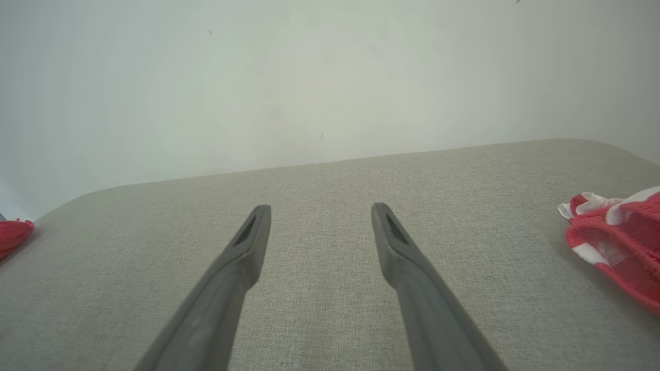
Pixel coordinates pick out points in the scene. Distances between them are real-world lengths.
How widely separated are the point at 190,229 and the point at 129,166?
0.574 meters

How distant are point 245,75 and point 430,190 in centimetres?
47.9

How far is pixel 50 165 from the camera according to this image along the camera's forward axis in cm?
73.0

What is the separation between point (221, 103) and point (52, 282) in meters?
0.461

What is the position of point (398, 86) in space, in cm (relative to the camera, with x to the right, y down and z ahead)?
(14.0, -24.9, 53.2)

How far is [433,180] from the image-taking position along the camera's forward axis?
324mm

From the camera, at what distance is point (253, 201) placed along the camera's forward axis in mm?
350

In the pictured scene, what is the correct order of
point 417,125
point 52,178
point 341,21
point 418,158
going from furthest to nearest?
point 52,178 → point 417,125 → point 341,21 → point 418,158

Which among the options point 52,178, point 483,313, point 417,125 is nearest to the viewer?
point 483,313

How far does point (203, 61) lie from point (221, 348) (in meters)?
0.645

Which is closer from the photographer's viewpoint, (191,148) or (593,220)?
(593,220)

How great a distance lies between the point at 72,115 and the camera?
25.11 inches

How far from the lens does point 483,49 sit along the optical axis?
47.9cm

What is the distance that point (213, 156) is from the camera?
0.665 meters

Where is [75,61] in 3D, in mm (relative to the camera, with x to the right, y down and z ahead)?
(-616, -344, 564)

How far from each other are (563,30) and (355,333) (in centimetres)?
64.3

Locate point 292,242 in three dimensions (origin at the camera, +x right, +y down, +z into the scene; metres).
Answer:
(-0.042, 0.039, 0.264)

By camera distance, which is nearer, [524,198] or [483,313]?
[483,313]

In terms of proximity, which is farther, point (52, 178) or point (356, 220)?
point (52, 178)

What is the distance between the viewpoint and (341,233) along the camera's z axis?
26.3 centimetres

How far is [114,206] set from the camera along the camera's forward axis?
0.410 meters

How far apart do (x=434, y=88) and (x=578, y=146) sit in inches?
10.70

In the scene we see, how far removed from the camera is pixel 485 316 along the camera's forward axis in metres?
0.172
